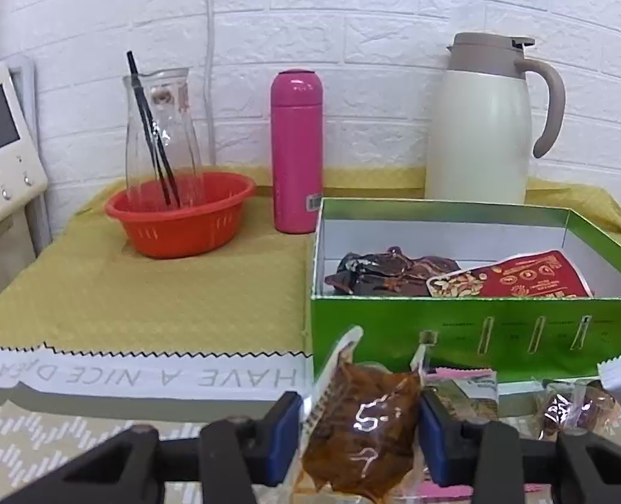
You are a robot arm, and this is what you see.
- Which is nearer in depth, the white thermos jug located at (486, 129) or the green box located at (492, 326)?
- The green box
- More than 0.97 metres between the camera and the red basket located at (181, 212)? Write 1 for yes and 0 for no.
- 0
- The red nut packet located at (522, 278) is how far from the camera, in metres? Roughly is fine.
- 0.34 metres
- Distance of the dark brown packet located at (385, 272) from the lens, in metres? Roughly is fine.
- 0.40 metres
